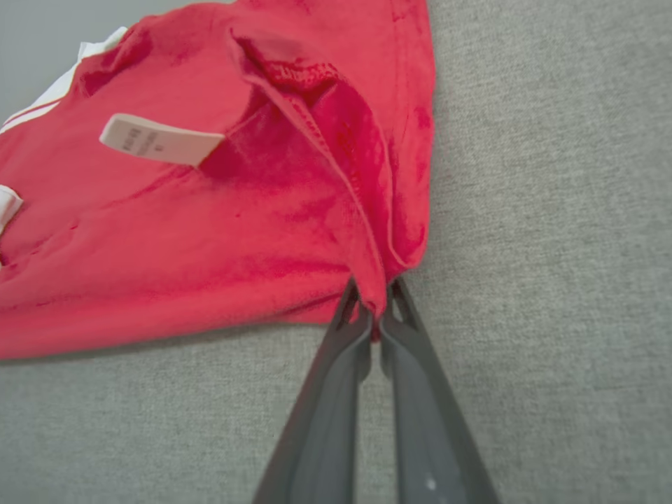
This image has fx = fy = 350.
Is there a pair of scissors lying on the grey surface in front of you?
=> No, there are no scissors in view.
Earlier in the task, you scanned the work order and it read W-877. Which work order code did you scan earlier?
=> W-877
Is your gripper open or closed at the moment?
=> Closed, pinching red fabric
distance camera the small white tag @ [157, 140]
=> 5.3 in
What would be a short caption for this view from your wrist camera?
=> Gripper pinching a red garment
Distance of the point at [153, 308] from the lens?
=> 6.0 in
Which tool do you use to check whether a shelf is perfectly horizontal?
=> A spirit level
